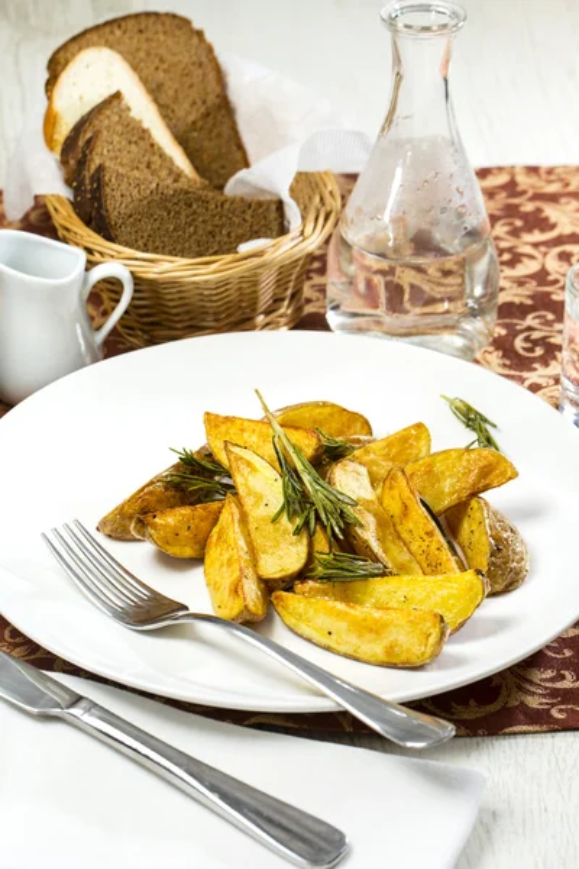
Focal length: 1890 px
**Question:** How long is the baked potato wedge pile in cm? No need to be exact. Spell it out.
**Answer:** Eighteen centimetres.

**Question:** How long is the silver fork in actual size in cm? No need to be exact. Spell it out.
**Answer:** Nineteen centimetres.

